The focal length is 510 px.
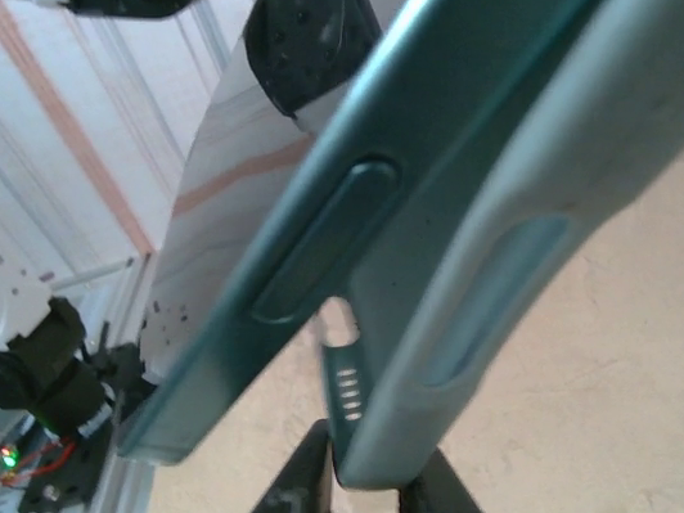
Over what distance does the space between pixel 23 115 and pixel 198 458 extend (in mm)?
508

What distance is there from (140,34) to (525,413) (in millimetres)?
606

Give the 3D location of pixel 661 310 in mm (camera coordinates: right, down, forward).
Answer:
(281, 47, 429)

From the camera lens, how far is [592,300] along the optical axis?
0.462 meters

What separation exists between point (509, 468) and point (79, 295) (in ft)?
2.162

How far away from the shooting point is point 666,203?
53.9 centimetres

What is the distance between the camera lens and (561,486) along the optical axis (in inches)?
13.33

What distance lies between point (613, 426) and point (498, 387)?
0.300 feet

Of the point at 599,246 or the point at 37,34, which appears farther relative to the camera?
the point at 37,34

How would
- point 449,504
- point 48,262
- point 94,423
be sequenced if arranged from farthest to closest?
point 48,262 > point 94,423 > point 449,504

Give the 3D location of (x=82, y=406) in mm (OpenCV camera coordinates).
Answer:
(-255, 149, 503)

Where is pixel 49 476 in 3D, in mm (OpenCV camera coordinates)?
(-273, 206, 476)

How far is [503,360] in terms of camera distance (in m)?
0.438

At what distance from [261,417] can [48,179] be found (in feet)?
1.610

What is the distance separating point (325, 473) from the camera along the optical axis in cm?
7.9

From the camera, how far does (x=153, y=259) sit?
781 mm

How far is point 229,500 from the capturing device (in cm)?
40.9

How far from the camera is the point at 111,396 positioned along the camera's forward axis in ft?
1.777

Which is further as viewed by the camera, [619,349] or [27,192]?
[27,192]

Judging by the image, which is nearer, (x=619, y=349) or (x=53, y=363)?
(x=619, y=349)

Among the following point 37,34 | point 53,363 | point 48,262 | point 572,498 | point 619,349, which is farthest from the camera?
point 48,262

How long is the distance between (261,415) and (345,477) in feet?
1.370

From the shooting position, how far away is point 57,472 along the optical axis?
1.566 ft
